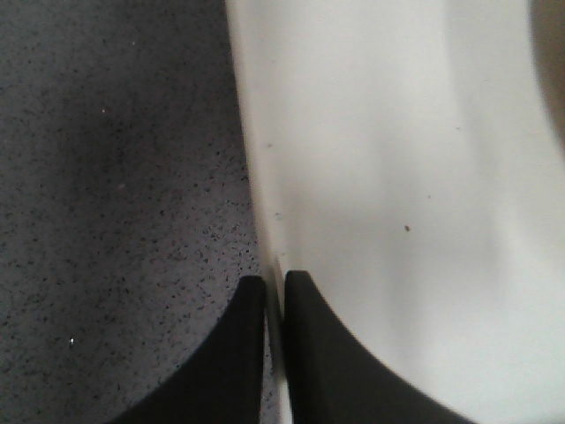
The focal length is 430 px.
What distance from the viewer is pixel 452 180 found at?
0.486 feet

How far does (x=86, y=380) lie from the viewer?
9.55 inches

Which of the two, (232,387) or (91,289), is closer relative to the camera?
(232,387)

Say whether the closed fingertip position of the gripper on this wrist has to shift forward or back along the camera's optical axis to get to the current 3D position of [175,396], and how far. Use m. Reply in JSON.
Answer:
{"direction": "back", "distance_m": 0.056}

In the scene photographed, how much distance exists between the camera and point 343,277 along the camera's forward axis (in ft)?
0.434

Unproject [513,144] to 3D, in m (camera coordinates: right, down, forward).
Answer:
(0.084, -0.017, 0.154)

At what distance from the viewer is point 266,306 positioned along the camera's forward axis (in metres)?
0.110

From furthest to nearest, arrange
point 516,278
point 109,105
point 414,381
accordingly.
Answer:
point 109,105, point 516,278, point 414,381

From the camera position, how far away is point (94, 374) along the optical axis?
0.243 metres

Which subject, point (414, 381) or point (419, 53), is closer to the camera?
point (414, 381)

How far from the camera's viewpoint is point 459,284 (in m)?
0.142

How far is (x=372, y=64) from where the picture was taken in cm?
15.1

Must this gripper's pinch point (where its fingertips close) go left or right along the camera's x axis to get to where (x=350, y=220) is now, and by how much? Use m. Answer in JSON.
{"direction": "right", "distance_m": 0.024}

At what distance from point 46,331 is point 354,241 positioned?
198 mm

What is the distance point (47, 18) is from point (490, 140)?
0.269 metres

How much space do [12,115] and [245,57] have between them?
17.8 centimetres

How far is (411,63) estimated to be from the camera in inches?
6.05

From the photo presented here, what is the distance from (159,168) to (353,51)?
0.157 m

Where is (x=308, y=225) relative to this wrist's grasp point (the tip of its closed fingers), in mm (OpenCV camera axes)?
(10, -20, 14)

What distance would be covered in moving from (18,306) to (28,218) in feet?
0.163

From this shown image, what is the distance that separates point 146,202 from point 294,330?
0.192 m

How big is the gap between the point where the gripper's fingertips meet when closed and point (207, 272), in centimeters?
14.8

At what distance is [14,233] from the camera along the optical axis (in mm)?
252

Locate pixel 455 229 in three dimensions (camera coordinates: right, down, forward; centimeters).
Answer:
(6.0, 1.2, 14.7)

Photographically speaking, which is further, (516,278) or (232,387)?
(516,278)

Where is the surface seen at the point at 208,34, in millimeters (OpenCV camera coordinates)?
(-44, -106, 289)

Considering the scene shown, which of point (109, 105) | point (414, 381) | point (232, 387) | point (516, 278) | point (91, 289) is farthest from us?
point (109, 105)
